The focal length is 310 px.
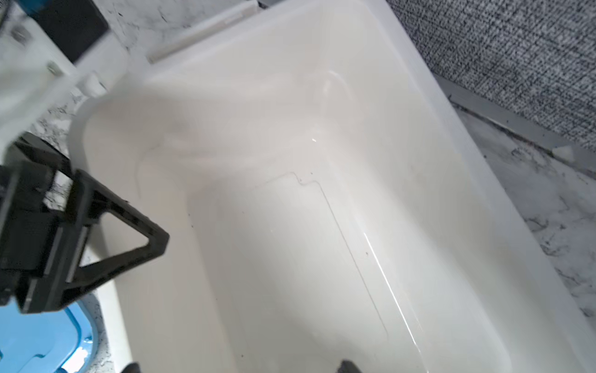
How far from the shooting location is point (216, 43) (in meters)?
0.227

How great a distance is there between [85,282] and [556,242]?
1.399 ft

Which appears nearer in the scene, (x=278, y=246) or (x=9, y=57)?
(x=9, y=57)

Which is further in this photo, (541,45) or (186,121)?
(541,45)

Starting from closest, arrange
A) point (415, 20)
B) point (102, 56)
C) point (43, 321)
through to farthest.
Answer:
point (102, 56) → point (43, 321) → point (415, 20)

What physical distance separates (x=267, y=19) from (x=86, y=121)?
6.03 inches

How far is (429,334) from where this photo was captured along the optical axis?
1.053ft

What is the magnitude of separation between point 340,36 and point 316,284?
8.86 inches

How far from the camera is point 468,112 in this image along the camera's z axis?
1.364ft

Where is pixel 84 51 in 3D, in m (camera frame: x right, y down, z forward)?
(-0.111, -0.067, 0.146)

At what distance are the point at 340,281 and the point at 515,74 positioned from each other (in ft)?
0.920

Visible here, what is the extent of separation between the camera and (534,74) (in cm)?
38.7

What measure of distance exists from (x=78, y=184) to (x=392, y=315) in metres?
0.309

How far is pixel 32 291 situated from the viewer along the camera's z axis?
0.405 ft

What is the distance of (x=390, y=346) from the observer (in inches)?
12.85

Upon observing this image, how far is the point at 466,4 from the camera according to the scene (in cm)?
36.7

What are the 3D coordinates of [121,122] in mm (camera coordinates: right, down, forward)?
(-140, -47, 224)

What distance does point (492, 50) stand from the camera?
0.388 m

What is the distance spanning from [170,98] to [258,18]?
0.288 ft

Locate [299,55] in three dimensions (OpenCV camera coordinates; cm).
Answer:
(-0.2, -10.7, 28.4)

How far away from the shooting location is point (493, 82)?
414mm

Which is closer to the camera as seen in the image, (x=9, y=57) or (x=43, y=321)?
(x=9, y=57)

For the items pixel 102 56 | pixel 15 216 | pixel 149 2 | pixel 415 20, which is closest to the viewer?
pixel 15 216
